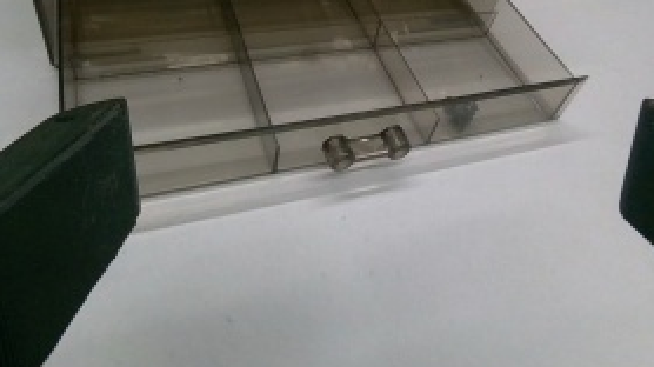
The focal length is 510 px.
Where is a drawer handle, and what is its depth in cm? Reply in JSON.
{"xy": [361, 147], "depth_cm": 21.0}
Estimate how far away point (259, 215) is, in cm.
19.7
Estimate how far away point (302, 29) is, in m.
0.277
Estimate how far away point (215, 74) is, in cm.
24.3
